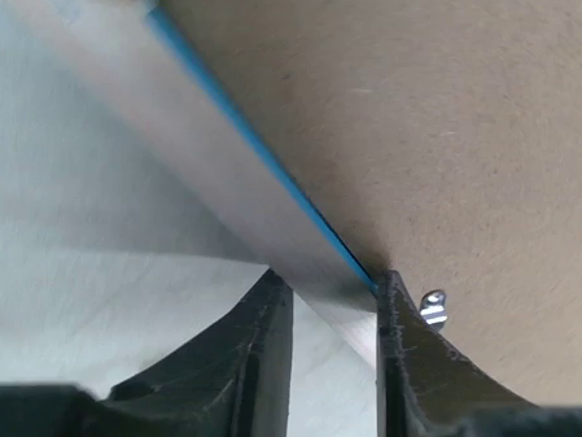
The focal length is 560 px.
The point at <58, 252> sits 0.14m from the camera.
The estimated depth of the point at <535, 60> from the camera is 0.12m.
The picture puts the point at <482, 249> at a depth of 0.16m.
In this image, the depth of the point at <243, 302> is roughly 0.11m.
The point at <558, 305> appears at a camera distance of 0.19m.
The point at <243, 302> and the point at <535, 60> sit about 0.08m from each other.
The point at <104, 47> is at a depth of 0.10m.
